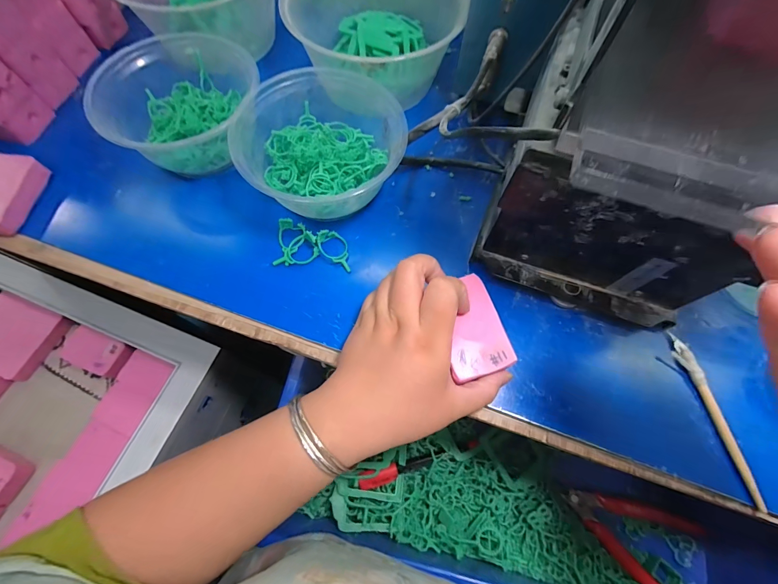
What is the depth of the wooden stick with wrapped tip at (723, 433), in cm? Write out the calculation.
Edges: (668, 331), (768, 512)
True size ~ 14.4 cm
Apparent size = sqrt((768 - 668)**2 + (512 - 331)**2) = 207 px
Focal length ~ 350 px
Depth = focal length * true size / apparent size = 350 * 14.4 / 207 = 24.3 cm
